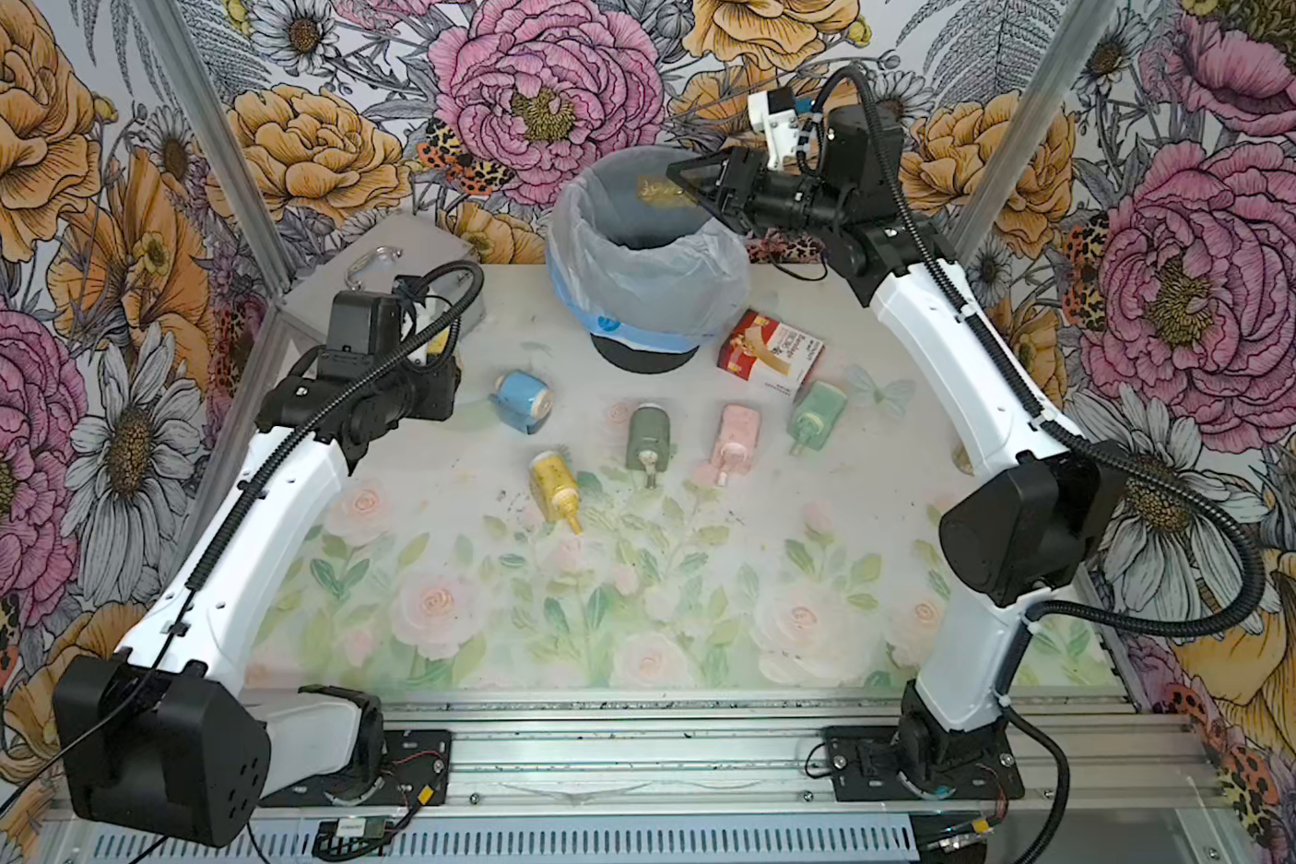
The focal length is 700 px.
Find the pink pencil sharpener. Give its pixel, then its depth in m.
(733, 452), 0.938 m
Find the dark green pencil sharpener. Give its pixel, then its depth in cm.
(650, 448), 93.7 cm
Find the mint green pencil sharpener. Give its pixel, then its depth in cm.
(814, 420), 96.1 cm
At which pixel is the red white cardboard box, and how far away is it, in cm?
(771, 354), 107.1 cm
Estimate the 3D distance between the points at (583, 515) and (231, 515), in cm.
53.5
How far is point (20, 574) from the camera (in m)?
0.697
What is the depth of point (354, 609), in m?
0.867
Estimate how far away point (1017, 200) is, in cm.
109.5
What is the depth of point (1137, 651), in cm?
86.1
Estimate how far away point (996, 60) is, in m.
0.983
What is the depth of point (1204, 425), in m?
0.765
